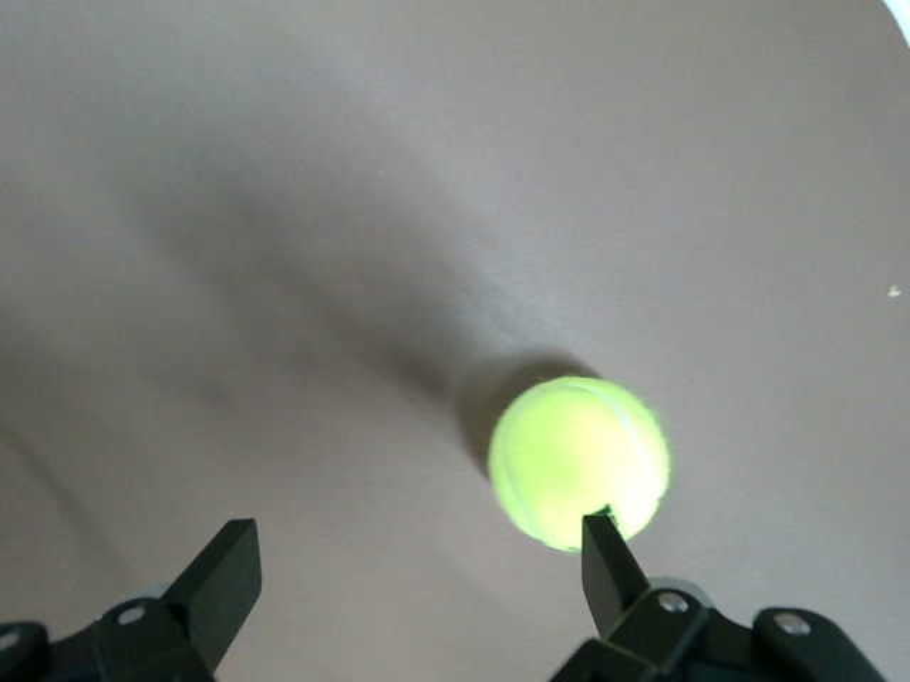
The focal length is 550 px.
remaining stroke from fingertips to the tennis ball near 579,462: 0.019 metres.
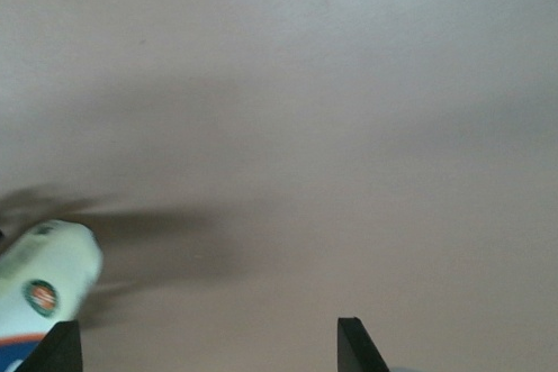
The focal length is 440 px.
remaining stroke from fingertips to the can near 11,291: 0.118 metres.
